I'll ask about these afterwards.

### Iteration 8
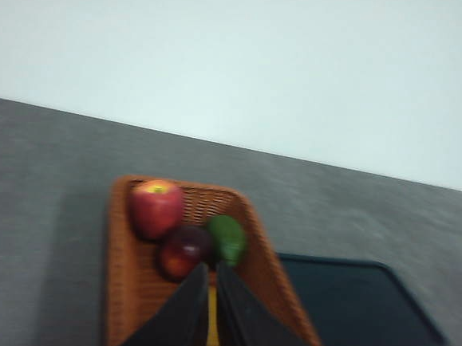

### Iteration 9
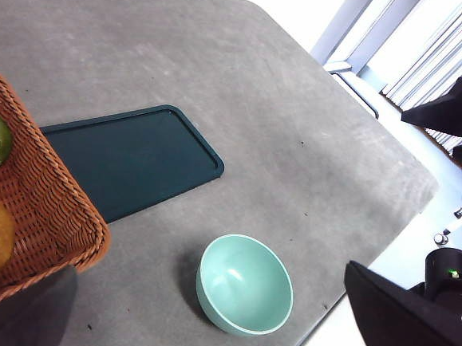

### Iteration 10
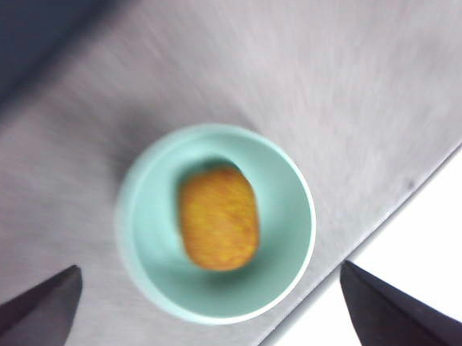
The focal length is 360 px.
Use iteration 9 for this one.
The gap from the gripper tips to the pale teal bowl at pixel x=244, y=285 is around 0.356 meters.
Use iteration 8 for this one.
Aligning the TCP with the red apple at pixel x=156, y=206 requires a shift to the left.
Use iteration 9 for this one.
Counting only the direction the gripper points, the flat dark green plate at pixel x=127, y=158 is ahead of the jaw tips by 0.398 meters.
